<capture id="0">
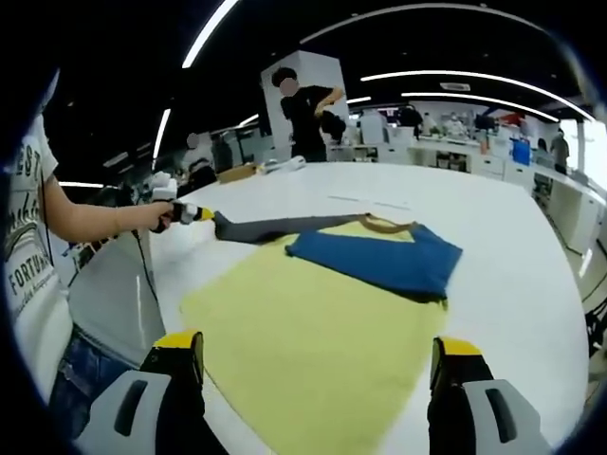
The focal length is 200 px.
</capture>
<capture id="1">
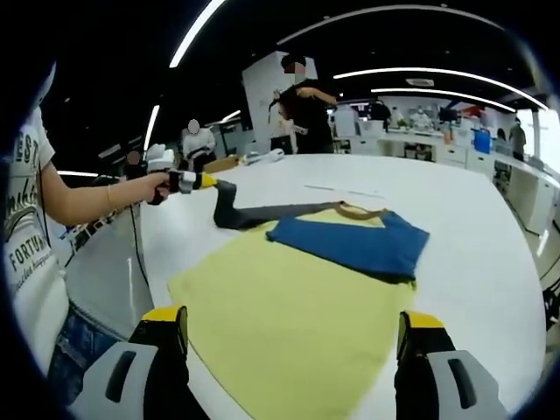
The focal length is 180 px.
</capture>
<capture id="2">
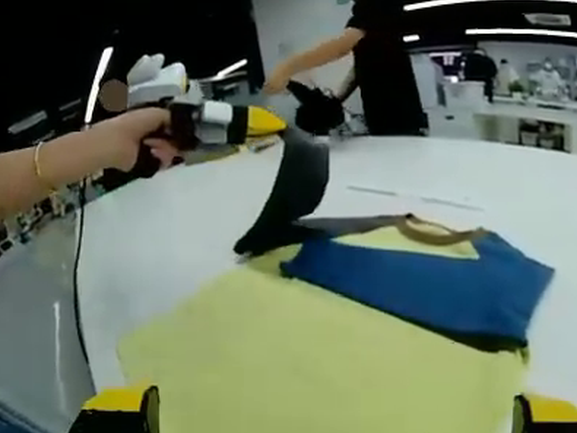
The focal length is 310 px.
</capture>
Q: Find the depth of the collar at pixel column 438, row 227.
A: Roughly 0.392 metres.
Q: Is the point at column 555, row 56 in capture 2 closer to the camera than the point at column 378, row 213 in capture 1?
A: Nope.
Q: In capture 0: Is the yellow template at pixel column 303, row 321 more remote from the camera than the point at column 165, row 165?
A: Nope.
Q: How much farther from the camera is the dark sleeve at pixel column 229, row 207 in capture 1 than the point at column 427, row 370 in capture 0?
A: 0.327 metres.
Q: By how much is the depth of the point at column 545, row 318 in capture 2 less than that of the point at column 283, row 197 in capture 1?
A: 0.383 metres.
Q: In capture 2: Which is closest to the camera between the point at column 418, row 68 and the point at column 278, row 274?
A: The point at column 278, row 274.
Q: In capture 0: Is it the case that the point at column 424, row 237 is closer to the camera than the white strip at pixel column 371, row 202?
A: Yep.
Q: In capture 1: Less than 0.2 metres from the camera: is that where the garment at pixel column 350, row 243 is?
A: Nope.
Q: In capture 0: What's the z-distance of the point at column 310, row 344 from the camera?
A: Roughly 0.210 metres.
